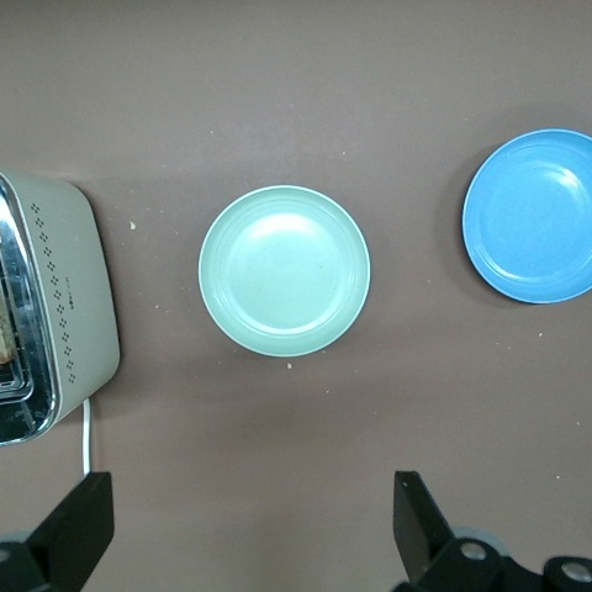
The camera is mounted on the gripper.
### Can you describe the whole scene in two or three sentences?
Seen from above, a mint green plate and a bright blue plate lie on a grey-brown surface scattered with a few crumbs. A pale toaster with a shiny metal top is partly in view on the left, with a white cord beside it. Two black gripper fingers reach in from the bottom corners.

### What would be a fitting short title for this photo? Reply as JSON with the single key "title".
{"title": "Toaster and Two Plates on a Table"}

### Please report the distance between the lens and the toaster at pixel (77,284). Use cm. Tell me briefly.
That's 47.7 cm.

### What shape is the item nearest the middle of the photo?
Round

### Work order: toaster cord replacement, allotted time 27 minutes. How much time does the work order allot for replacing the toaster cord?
The work order allots 27 minutes.

